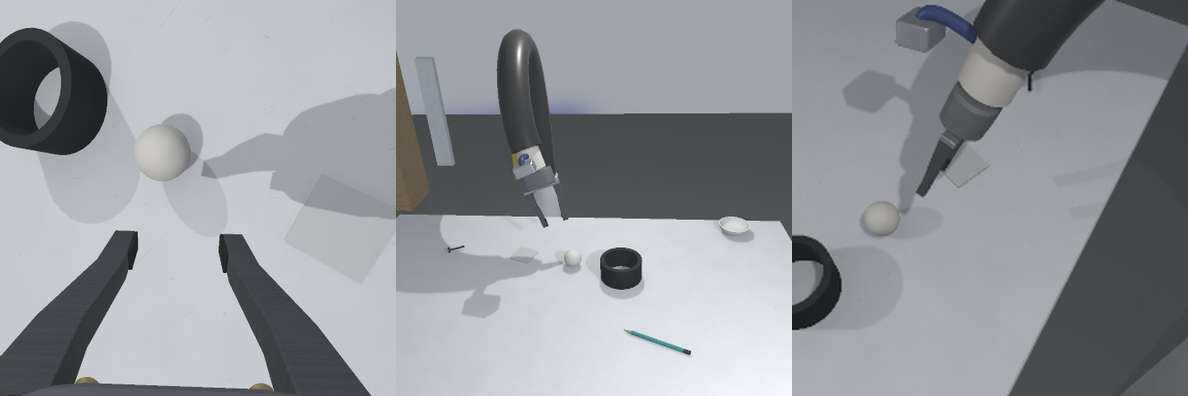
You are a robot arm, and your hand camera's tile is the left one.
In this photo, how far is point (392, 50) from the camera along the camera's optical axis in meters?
0.20

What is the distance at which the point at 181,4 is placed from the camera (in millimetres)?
245

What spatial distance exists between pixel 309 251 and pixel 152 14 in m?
0.23

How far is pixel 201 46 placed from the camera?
240 millimetres

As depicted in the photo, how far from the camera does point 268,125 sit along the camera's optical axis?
22.6 centimetres

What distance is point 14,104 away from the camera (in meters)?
0.27

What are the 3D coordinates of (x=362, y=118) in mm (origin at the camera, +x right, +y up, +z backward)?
(110, 53, -210)

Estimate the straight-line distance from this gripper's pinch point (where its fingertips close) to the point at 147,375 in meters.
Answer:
0.17

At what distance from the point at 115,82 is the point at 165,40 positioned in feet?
0.19

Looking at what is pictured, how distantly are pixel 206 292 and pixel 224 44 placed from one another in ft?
0.64

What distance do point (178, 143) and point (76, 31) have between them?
0.17 m

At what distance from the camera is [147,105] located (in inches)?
9.98

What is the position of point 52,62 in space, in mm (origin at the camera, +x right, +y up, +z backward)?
(-136, 126, -271)

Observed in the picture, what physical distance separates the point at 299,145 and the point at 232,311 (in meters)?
0.14

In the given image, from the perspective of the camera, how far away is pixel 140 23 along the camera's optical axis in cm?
25.5

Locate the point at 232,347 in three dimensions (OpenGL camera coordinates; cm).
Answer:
(2.7, -11.6, -23.5)

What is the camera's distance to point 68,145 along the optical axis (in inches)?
9.95

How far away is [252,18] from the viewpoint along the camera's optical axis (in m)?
0.23

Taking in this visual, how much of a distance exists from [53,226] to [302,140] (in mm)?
234
